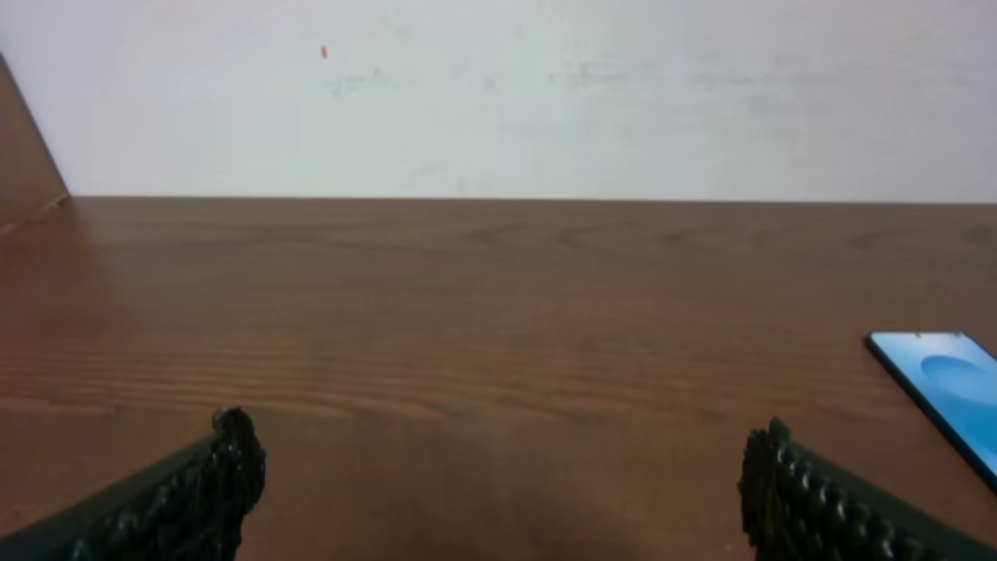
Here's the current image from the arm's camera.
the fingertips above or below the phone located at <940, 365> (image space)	below
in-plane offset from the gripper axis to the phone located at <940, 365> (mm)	305 to the right and 134 down
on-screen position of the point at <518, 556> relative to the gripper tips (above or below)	below
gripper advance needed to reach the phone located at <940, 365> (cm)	22
